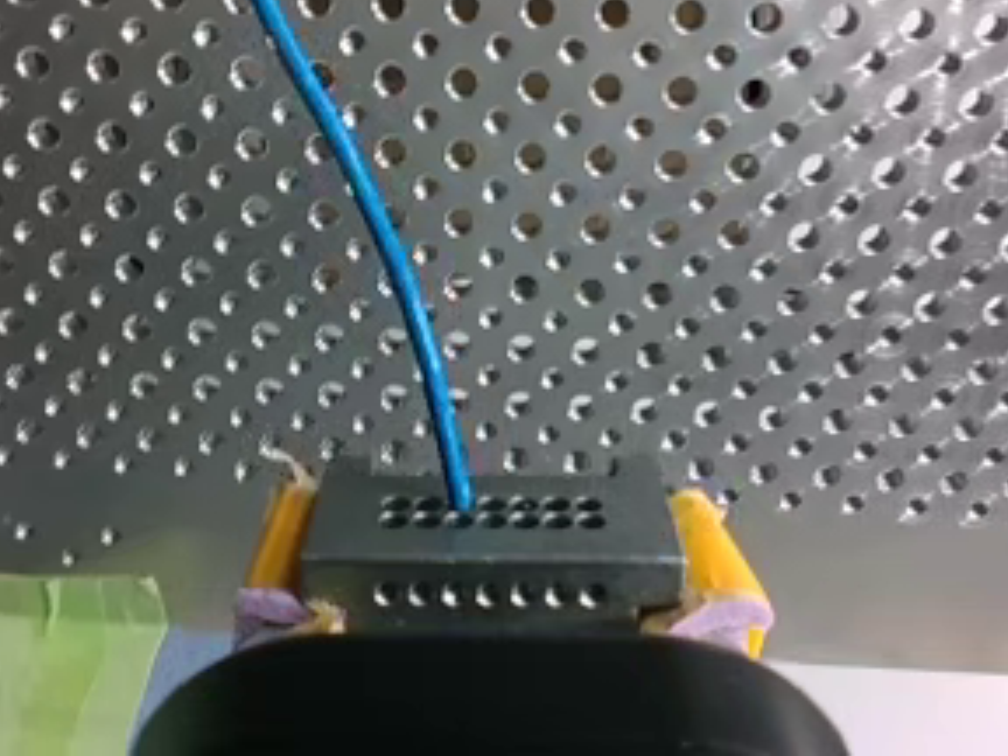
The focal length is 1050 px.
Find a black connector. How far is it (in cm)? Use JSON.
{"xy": [435, 582], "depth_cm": 10.9}
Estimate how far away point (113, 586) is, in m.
0.371
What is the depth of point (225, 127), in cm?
29.9
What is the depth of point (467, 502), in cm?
11.5
